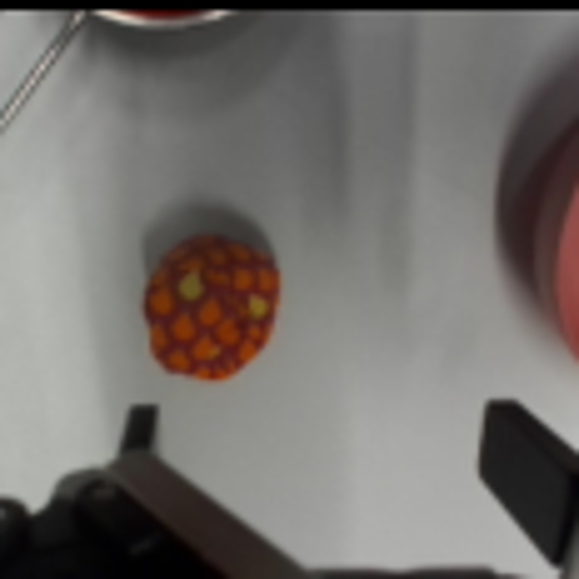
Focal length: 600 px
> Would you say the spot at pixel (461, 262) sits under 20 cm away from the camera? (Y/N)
N
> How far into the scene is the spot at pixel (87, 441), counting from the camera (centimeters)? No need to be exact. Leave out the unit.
33
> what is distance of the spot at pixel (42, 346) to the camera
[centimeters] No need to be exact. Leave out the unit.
31
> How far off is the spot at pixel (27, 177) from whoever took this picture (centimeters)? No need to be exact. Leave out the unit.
29
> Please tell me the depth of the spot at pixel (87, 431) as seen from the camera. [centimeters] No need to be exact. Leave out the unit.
33
